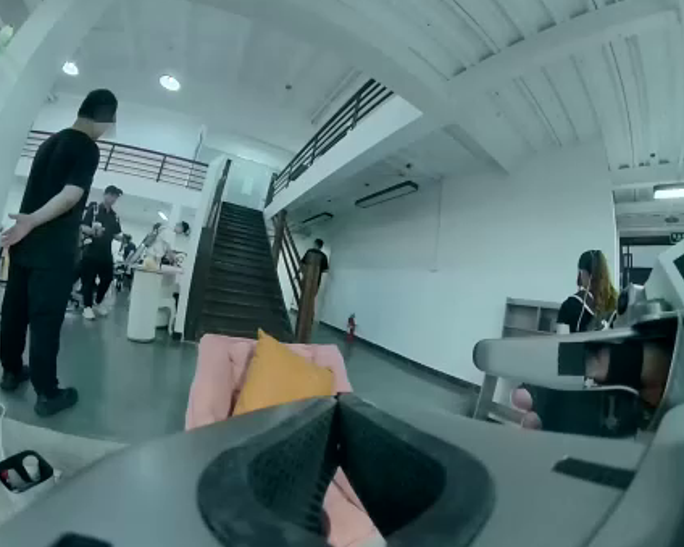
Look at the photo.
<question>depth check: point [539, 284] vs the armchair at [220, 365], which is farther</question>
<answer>point [539, 284]</answer>
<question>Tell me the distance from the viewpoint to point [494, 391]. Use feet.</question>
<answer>6.7</answer>
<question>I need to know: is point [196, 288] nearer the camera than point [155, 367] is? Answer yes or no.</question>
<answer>no</answer>
